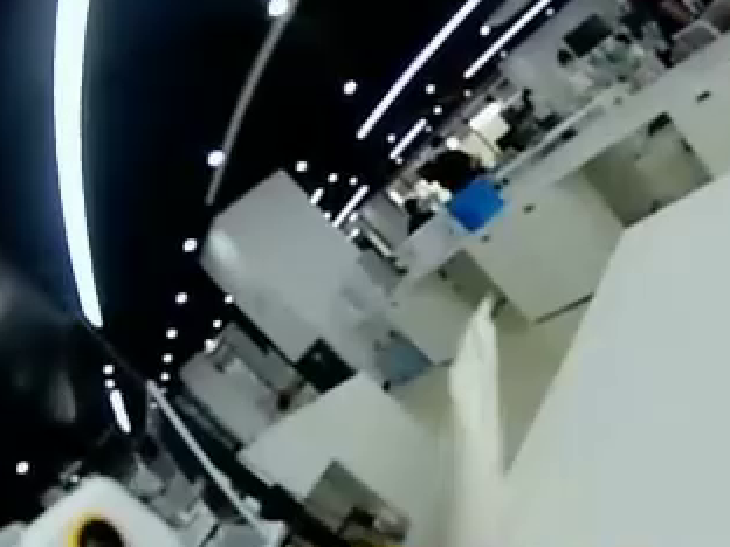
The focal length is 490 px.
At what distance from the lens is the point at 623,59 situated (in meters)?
4.341

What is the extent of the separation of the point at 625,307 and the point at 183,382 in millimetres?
5378

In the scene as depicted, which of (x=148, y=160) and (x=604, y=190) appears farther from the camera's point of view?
(x=148, y=160)

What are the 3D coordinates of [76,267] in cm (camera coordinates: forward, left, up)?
(297.0, 201.0, 11.3)

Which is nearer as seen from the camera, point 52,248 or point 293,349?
point 52,248

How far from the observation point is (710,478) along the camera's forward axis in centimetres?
31.7

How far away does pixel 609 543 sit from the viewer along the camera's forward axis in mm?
357

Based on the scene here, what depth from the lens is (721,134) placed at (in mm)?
1683

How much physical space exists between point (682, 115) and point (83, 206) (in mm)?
3134

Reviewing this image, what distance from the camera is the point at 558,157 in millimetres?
3059

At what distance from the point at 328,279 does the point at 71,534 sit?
182.48 inches

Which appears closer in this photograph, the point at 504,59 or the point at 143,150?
the point at 143,150

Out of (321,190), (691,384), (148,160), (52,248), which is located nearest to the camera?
(691,384)

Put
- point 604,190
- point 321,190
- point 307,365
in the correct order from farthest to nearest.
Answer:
point 321,190, point 307,365, point 604,190

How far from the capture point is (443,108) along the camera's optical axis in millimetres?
5447

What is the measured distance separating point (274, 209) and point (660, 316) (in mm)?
4572

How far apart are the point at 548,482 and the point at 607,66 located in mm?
5239

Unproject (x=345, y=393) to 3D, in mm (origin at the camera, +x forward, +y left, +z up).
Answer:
(2047, 92, -507)

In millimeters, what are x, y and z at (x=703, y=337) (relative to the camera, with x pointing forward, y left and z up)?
(479, -398, -67)

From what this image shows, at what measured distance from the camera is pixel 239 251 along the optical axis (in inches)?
180.52

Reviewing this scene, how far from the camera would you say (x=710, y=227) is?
67.1 cm

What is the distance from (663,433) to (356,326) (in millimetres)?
4262

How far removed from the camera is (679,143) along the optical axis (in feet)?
11.946
